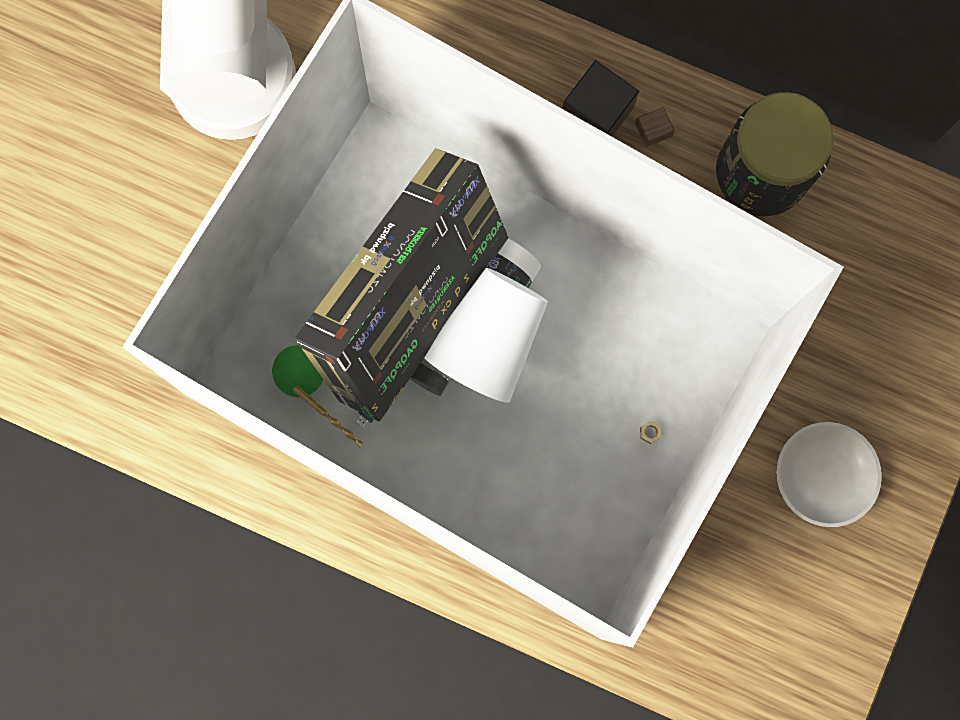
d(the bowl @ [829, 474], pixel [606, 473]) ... 0.18 m.
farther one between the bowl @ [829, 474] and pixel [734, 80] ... Pixel [734, 80].
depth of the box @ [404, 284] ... 1.05 m.
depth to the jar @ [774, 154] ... 1.16 m.
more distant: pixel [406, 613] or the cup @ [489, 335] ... Pixel [406, 613].
